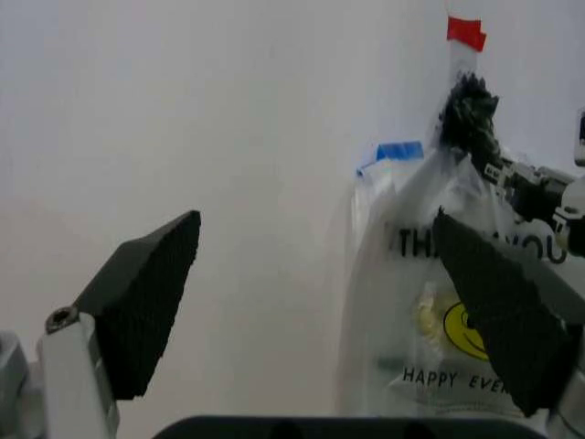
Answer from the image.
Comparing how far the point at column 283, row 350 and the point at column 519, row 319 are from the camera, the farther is the point at column 283, row 350.
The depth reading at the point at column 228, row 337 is 44.6 centimeters.
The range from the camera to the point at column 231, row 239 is 43.6 centimeters.
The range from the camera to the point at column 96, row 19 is 40.1 centimeters.
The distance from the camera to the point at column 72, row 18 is 39.9 centimeters.
